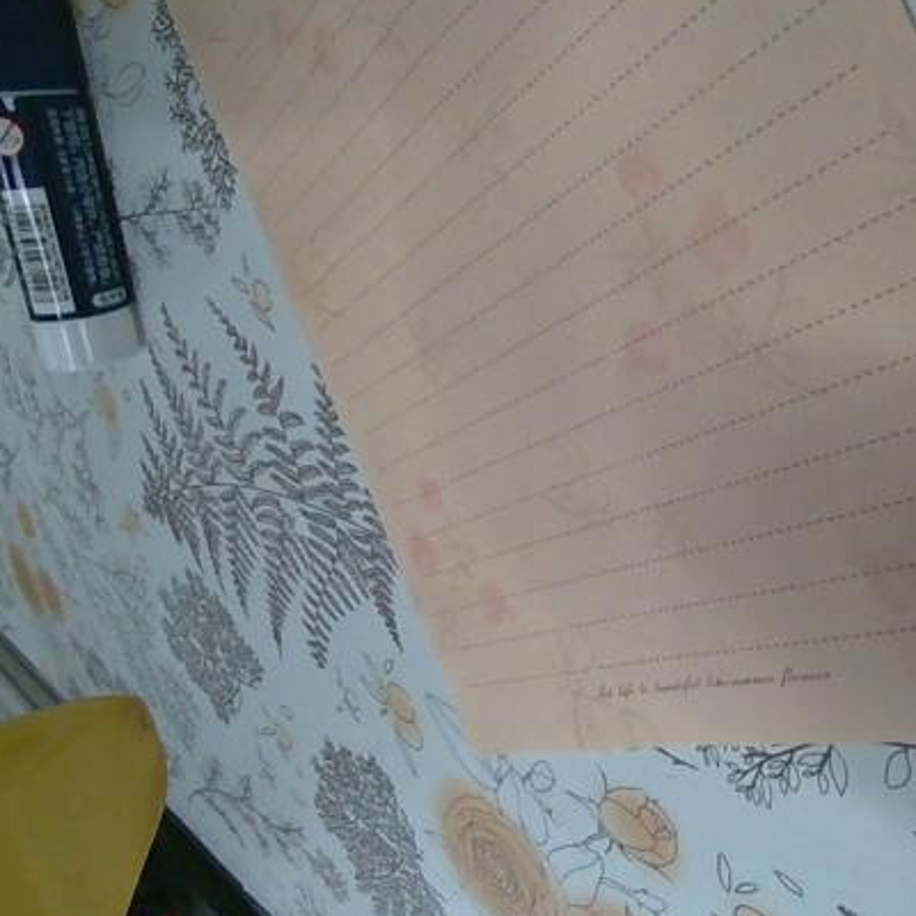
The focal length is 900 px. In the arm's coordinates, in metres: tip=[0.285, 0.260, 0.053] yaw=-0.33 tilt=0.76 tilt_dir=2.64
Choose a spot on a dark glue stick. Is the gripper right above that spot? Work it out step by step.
Dark glue stick: at (17, 37)
Where the gripper would land: (807, 583)
Error right in the image: about -0.209 m
Error up in the image: about 0.080 m
Image right, in the arm's axes = (cos(yaw), sin(yaw)) = (cos(-0.33), sin(-0.33)) = (0.946, -0.324)
Image up, in the arm's axes = (-sin(yaw), cos(yaw)) = (0.324, 0.946)
Move = error right * image right + error up * image up = -0.209 * (0.946, -0.324) + 0.080 * (0.324, 0.946) = (-0.172, 0.143) m
New position = tip + move = (0.285, 0.260) + (-0.172, 0.143) = (0.113, 0.403) m
Length of the move = sqrt((-0.172)^2 + 0.143^2) = 0.224 m
Lined up (within 0.02 m)? 0.224 >= 0.02, so no
